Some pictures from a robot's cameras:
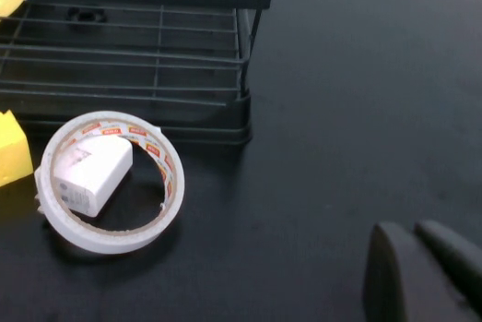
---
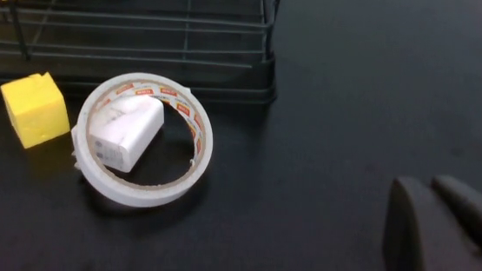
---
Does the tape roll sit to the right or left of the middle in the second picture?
left
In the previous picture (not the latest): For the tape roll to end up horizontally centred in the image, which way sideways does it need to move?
right
